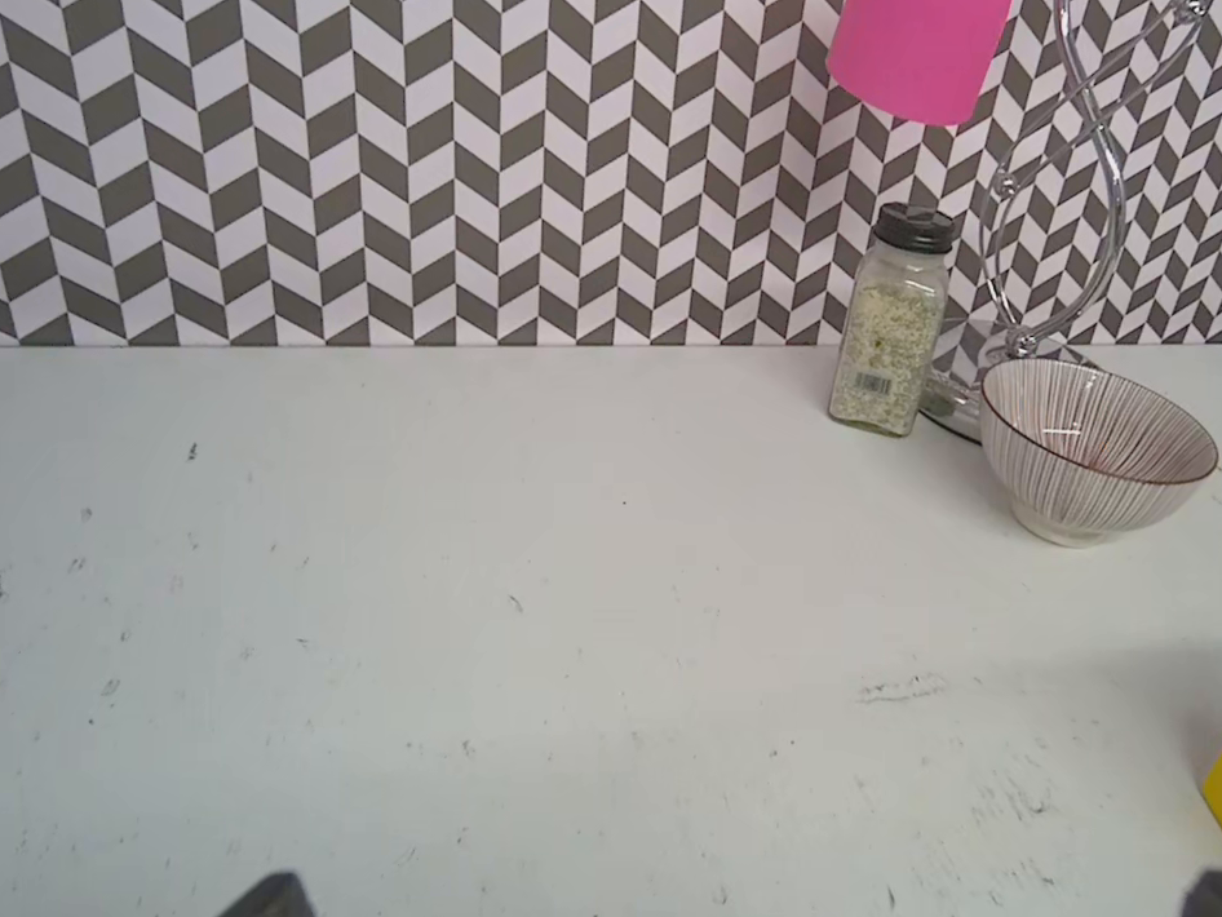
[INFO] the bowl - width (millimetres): 112
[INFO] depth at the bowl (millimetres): 388
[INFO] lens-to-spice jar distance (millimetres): 465
